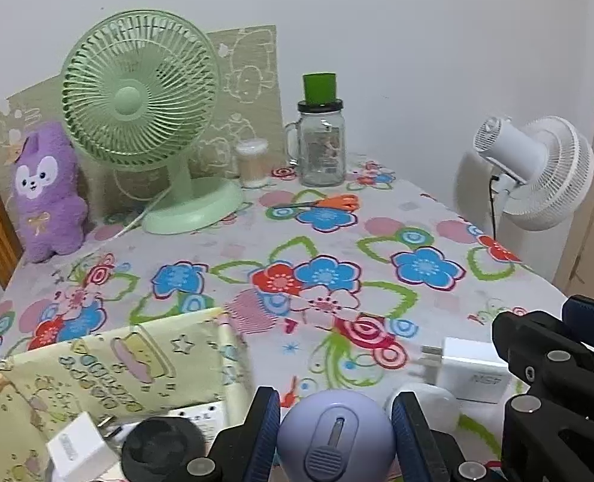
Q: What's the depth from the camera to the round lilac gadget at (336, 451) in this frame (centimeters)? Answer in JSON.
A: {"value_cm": 9.7}
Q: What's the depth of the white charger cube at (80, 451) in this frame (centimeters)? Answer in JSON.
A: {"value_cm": 18.9}
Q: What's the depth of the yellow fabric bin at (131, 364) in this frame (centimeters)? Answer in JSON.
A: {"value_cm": 21.6}
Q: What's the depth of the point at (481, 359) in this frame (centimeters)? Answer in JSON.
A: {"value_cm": 22.5}
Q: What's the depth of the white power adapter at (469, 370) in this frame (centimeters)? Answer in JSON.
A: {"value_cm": 22.6}
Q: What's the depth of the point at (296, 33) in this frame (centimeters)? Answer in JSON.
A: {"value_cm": 60.4}
